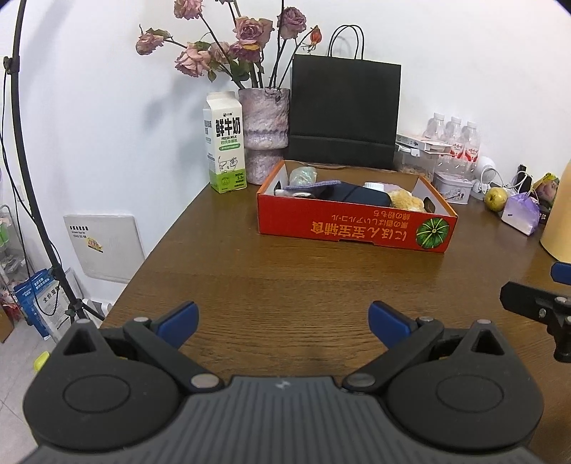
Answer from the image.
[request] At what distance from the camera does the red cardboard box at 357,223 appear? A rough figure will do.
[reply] 40 cm.
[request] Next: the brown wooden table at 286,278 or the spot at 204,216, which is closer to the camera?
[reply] The brown wooden table at 286,278.
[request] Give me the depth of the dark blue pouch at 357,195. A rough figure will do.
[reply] 44 cm.
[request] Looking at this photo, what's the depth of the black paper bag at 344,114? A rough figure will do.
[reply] 55 cm.
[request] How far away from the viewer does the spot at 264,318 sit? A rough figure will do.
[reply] 29 cm.
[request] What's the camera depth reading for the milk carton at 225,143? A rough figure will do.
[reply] 55 cm.
